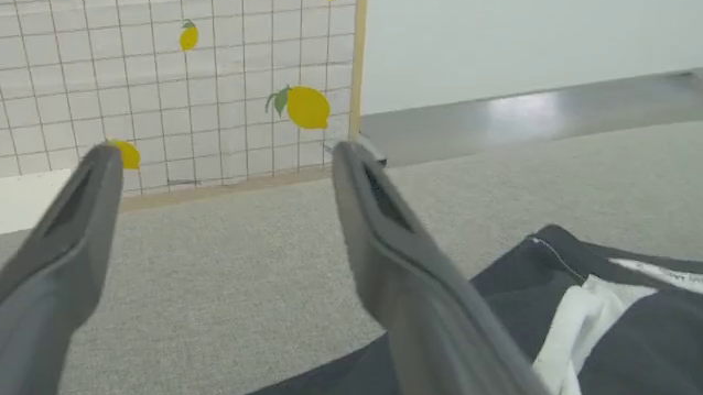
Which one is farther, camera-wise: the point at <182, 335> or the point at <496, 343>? point at <182, 335>
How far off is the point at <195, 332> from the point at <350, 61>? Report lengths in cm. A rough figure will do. 71
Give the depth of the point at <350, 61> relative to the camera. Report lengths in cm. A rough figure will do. 95
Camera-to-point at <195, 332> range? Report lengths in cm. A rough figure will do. 31
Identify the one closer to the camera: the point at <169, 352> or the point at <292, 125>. point at <169, 352>
